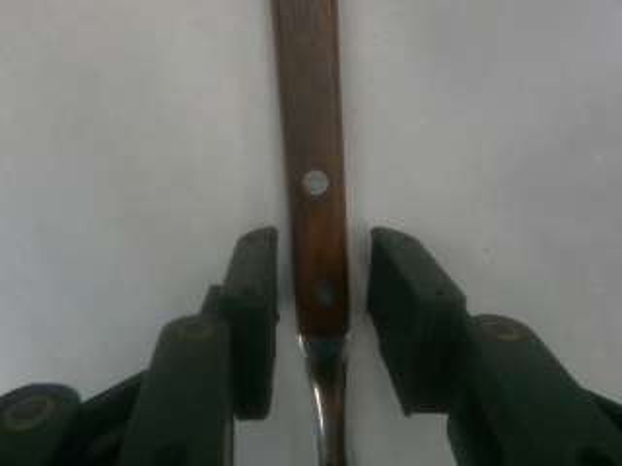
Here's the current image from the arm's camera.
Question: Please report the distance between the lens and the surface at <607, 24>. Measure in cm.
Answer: 11.1 centimetres

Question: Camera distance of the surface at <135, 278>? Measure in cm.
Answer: 11.2 centimetres

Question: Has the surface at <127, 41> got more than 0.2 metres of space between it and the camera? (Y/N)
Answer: N

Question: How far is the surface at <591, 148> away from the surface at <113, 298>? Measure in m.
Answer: 0.132 metres

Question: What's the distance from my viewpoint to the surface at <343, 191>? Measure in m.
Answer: 0.103 metres

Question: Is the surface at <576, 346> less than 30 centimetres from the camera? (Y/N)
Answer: Y

